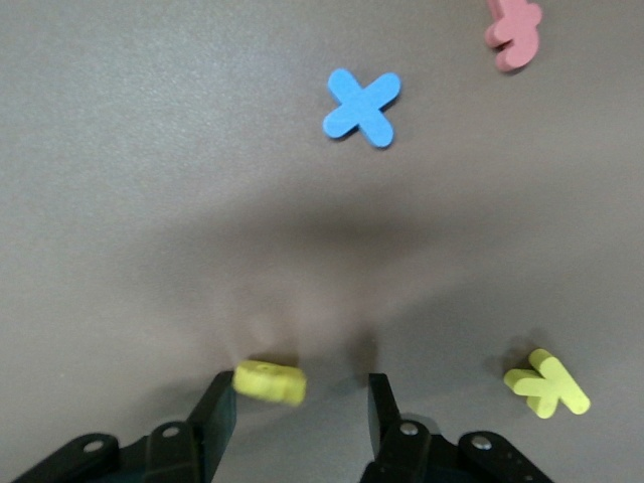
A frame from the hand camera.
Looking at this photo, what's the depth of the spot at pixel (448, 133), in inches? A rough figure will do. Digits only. 6
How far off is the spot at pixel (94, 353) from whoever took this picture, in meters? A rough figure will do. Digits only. 0.15
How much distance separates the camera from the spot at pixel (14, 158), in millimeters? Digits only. 131
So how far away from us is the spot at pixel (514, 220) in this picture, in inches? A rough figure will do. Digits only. 6
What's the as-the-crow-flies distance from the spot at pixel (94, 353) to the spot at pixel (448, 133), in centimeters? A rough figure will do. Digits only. 16
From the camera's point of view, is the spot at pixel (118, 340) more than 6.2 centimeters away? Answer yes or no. yes
